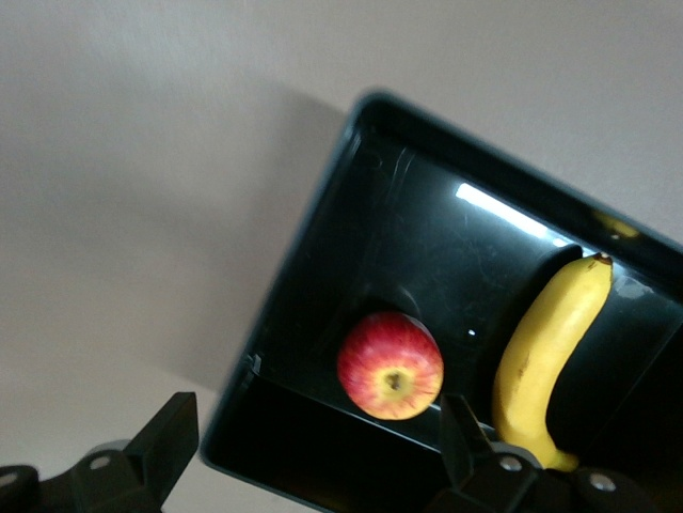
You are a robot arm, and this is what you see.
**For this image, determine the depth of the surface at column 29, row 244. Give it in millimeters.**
322 millimeters

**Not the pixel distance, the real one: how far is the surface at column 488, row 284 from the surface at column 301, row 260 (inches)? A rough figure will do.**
6 inches

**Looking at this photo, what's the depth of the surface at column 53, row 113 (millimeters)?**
298 millimeters

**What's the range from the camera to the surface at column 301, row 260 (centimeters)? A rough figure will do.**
32 centimeters

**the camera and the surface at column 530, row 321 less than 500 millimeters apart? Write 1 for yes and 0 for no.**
1

